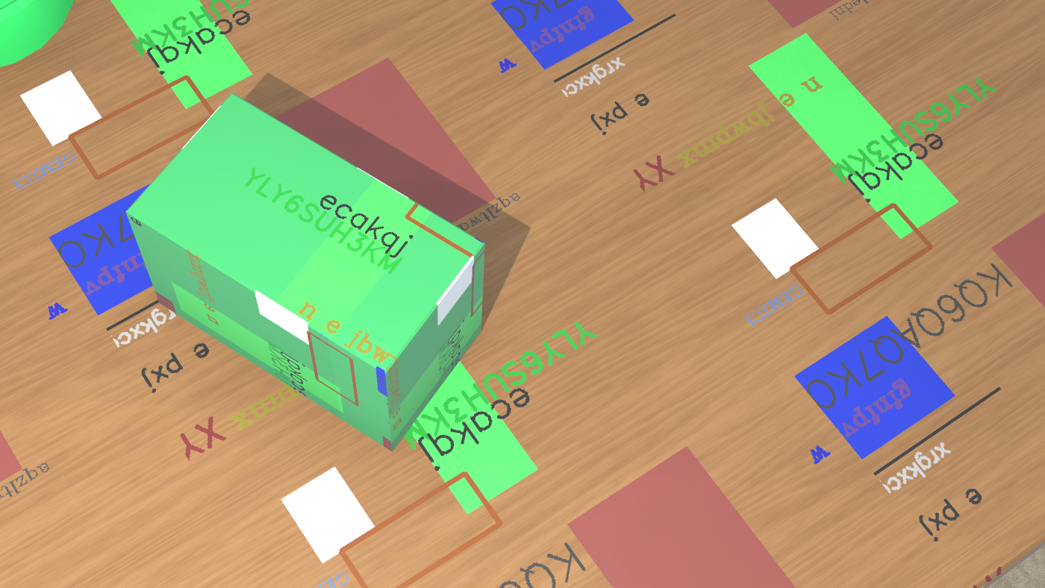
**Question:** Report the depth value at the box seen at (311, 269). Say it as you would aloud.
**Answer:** Fifty-nine centimetres.

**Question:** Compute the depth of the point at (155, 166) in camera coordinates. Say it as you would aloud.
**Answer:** Seventy centimetres.

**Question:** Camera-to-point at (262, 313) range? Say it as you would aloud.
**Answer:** Sixty centimetres.

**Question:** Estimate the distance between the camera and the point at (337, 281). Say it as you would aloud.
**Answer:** Fifty-nine centimetres.

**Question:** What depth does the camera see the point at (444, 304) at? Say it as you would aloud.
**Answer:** Fifty-nine centimetres.

